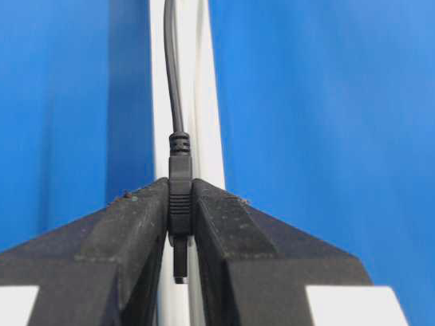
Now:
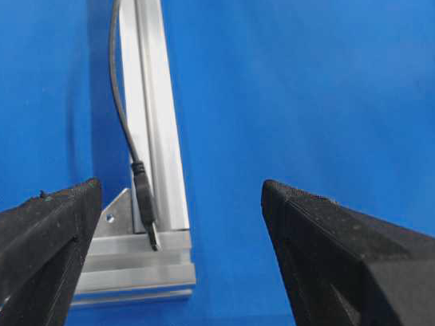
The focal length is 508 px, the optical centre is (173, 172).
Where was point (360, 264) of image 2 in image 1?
on the gripper
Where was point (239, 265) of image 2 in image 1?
out of view
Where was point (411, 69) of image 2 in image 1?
out of view
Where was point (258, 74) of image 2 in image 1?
[337, 106]
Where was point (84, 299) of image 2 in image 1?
out of view
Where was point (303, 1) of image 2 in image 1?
[398, 2]
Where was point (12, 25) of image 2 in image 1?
[6, 26]
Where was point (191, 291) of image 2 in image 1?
out of view
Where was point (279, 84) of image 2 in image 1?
[367, 121]
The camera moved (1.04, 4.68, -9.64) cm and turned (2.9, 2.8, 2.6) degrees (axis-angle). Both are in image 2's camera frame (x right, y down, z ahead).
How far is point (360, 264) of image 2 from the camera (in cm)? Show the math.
Match in image 1: it moves with the camera, so can't triangulate
Estimated depth ≈ 8.2 cm
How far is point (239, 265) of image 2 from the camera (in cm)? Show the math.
Match in image 1: out of view, so can't triangulate
Estimated depth ≈ 29.5 cm
